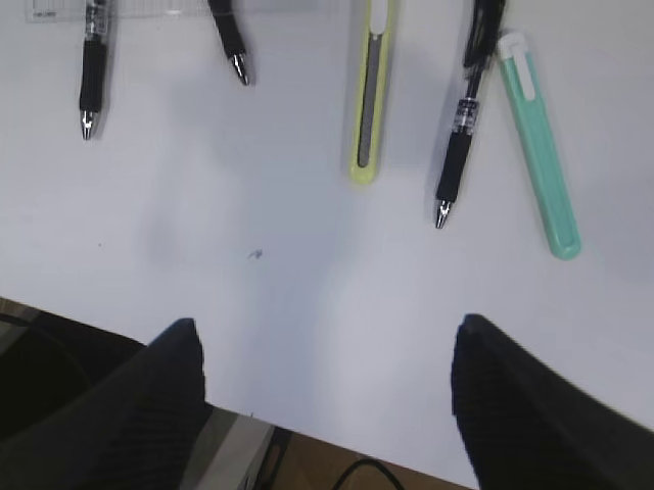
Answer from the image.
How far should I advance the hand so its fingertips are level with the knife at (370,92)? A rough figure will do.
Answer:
About 7 inches, forward only.
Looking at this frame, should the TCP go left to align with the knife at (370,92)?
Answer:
No.
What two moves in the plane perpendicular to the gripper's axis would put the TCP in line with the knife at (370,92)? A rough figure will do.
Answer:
It's 1 inch right and 1 inch up.
